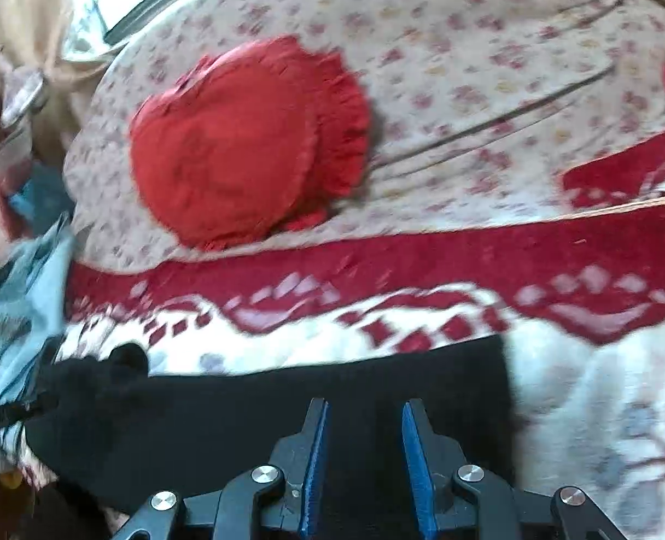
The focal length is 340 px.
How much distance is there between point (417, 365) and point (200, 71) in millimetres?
500

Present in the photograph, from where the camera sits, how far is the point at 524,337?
0.605 feet

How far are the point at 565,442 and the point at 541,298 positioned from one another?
0.103m

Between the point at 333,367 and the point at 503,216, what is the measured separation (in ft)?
0.939

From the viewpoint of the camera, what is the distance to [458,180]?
441 mm

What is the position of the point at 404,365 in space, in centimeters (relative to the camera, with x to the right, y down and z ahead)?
(3.9, 5.1, 17.4)

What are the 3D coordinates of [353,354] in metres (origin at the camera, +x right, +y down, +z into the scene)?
(0.014, 0.057, 0.222)

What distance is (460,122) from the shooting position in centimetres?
41.2

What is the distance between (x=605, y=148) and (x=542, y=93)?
0.116 meters

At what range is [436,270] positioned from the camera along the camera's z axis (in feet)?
0.865

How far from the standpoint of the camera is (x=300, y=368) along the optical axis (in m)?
0.202

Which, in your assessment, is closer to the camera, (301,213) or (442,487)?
(442,487)

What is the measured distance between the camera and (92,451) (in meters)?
0.199

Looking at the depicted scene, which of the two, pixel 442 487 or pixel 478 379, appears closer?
pixel 442 487

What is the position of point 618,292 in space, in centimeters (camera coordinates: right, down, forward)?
(20.2, 0.6, 17.7)

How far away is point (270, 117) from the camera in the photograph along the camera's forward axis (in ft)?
1.333

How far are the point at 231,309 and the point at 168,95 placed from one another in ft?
1.241

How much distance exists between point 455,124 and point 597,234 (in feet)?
0.854

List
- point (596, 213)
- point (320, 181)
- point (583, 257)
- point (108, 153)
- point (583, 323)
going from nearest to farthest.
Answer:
point (583, 323) < point (583, 257) < point (596, 213) < point (320, 181) < point (108, 153)

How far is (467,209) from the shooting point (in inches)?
16.18

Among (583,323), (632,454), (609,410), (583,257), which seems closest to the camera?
(632,454)

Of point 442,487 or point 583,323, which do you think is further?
point 583,323

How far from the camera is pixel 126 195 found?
68.4 cm
